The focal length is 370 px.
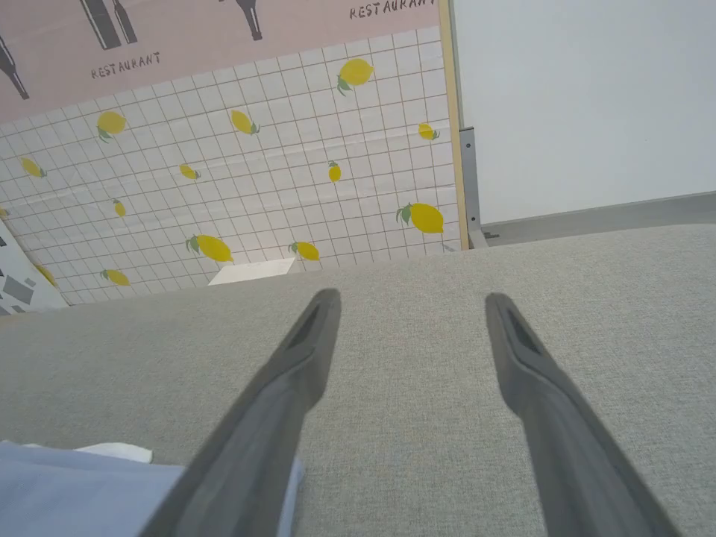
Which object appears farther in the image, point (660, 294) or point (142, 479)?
point (660, 294)

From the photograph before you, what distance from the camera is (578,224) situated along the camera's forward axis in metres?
0.971

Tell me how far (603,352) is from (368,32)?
69.0 centimetres

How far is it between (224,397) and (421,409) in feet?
0.512

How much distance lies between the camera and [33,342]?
18.18 inches

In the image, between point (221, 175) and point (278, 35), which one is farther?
point (221, 175)

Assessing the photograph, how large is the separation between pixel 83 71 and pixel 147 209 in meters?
0.311

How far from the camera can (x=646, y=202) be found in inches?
36.96

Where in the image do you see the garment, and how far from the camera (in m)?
(36,485), 0.265 m

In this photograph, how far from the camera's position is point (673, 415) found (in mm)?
201

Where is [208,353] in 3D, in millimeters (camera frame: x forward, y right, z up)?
(358, -138, -79)

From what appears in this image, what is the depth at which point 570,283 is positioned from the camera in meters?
0.326

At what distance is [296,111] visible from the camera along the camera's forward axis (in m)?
0.785

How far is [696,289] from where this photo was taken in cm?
28.0

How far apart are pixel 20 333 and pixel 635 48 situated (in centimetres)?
124.9

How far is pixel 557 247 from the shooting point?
388 millimetres

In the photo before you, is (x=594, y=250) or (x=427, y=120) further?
(x=427, y=120)

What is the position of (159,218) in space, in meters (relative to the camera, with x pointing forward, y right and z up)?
(0.970, -0.493, 0.126)
